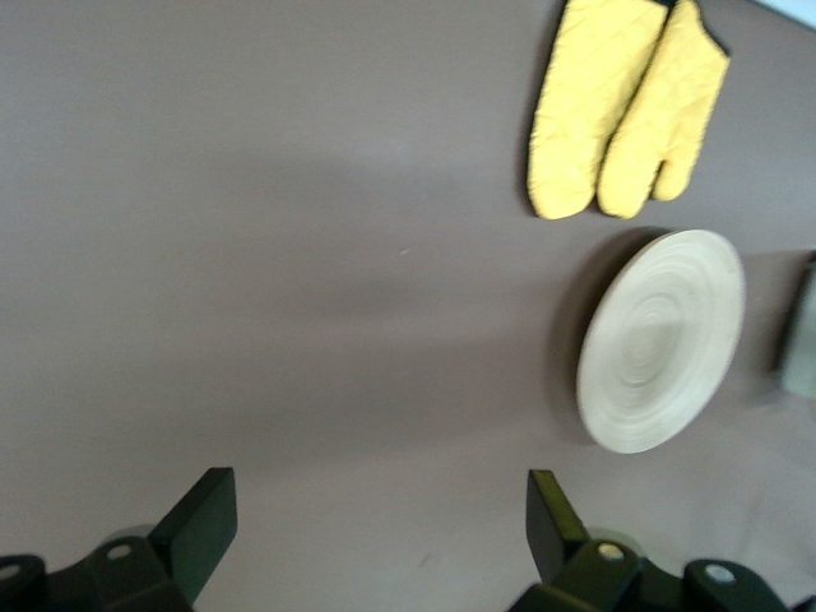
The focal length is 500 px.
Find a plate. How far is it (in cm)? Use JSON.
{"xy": [661, 338], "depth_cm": 65.7}
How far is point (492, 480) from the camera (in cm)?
60.8
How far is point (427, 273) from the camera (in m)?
0.482
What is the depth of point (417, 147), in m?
0.441
